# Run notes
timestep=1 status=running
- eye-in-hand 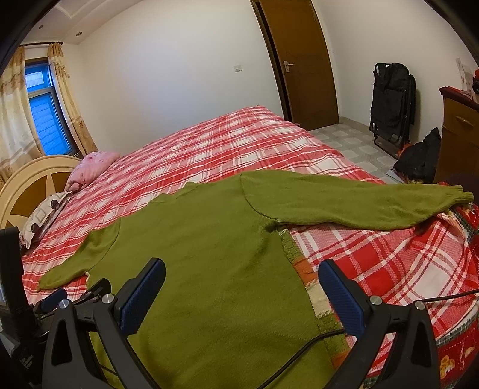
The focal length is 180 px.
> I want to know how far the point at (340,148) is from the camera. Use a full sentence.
Looking through the camera, the point at (340,148) is about 1.70 metres away.
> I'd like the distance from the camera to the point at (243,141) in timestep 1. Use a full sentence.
Looking through the camera, the point at (243,141) in timestep 1 is about 0.62 metres away.
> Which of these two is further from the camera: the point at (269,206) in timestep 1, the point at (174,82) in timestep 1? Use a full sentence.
Ranking the point at (269,206) in timestep 1 and the point at (174,82) in timestep 1 by depth, the farther comes out as the point at (174,82) in timestep 1.
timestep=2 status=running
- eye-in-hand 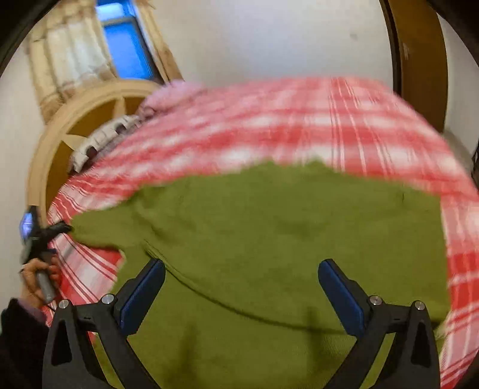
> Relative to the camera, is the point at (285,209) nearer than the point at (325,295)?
No.
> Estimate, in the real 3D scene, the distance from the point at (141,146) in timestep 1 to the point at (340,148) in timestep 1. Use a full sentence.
The real-world distance between the point at (141,146) in timestep 1 and the point at (340,148) in timestep 1 is approximately 2.40 metres.
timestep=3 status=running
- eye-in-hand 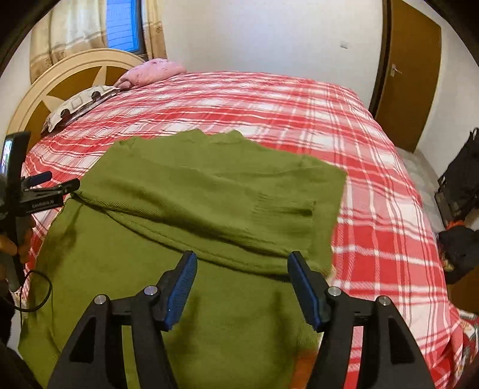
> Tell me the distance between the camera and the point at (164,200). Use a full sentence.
From where the picture was taken, the point at (164,200) is about 0.19 metres away.
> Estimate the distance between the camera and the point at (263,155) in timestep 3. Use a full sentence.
The z-distance from the camera to the point at (263,155) in timestep 3 is 0.27 metres.
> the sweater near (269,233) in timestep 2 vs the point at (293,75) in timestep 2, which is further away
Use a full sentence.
Between the sweater near (269,233) in timestep 2 and the point at (293,75) in timestep 2, the more distant from the lens is the point at (293,75) in timestep 2.
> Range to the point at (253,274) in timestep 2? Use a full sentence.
The camera sees the point at (253,274) in timestep 2 at a depth of 0.17 metres.
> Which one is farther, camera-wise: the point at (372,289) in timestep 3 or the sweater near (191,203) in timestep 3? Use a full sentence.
Of the point at (372,289) in timestep 3 and the sweater near (191,203) in timestep 3, the one sitting further away is the sweater near (191,203) in timestep 3.
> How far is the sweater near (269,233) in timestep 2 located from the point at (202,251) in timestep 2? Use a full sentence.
Measured in 3D, the distance from the sweater near (269,233) in timestep 2 to the point at (202,251) in timestep 2 is 0.08 metres.
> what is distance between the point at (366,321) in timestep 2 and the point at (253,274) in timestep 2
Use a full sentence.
A straight line from the point at (366,321) in timestep 2 to the point at (253,274) in timestep 2 would be 0.13 metres long.
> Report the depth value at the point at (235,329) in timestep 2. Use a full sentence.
Measured from the camera, the point at (235,329) in timestep 2 is 0.14 metres away.
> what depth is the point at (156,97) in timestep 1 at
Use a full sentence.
The point at (156,97) in timestep 1 sits 1.81 metres from the camera.
